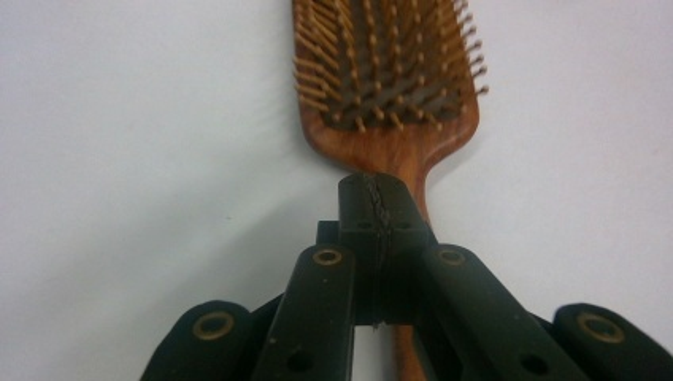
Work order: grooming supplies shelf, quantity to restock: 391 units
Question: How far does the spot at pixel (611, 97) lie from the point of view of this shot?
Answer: 7.1 in

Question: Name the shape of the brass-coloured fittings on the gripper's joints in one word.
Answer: Round

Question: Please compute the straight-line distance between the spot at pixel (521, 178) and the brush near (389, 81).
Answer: 3.1 in

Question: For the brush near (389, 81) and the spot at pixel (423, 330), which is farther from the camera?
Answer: the brush near (389, 81)

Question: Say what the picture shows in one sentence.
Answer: The picture shows a dark robotic gripper over the handle of a wooden hairbrush on a white surface.

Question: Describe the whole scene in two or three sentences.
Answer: A brown wooden paddle hairbrush with ball-tipped bristles lies on a plain white surface. In the foreground, a dark gripper with brass-coloured rings at its joints is positioned over the brush's handle. The top of the brush is cut off by the edge of the photo.

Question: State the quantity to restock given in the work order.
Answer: 391 units

